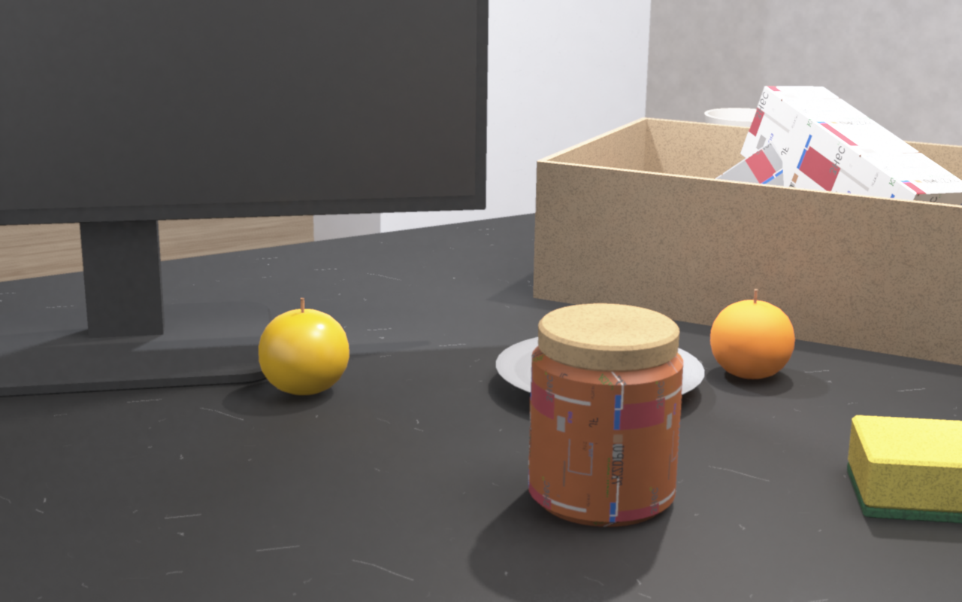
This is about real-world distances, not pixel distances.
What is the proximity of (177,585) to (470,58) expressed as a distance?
470 mm

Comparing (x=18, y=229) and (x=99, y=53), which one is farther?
(x=18, y=229)

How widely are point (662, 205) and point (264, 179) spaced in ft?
1.05

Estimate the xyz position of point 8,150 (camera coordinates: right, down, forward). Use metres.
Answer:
(-0.334, -0.107, 0.918)

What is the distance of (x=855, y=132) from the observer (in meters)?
1.08

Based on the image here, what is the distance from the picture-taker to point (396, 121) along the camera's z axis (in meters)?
0.96

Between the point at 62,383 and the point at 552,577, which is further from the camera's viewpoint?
the point at 62,383

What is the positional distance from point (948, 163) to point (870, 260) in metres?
0.26

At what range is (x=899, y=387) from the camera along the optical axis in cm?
93.0

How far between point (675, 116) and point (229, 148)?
138.32 inches

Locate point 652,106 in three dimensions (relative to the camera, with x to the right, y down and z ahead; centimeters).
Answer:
(57.8, -65.4, 436.5)

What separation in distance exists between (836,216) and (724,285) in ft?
0.35

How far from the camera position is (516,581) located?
0.66 meters

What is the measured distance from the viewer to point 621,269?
108.1 centimetres

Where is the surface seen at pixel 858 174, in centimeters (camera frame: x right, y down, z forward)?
(30.5, -10.2, 104.7)

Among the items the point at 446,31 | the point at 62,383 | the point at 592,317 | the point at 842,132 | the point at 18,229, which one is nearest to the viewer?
the point at 592,317

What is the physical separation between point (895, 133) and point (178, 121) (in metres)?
3.33

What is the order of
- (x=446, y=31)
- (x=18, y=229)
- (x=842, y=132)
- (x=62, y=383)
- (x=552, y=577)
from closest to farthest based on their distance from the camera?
(x=552, y=577)
(x=62, y=383)
(x=446, y=31)
(x=842, y=132)
(x=18, y=229)

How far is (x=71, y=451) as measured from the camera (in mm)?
805

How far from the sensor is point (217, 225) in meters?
4.37

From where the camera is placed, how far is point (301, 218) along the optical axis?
14.668 feet

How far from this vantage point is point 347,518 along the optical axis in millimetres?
724
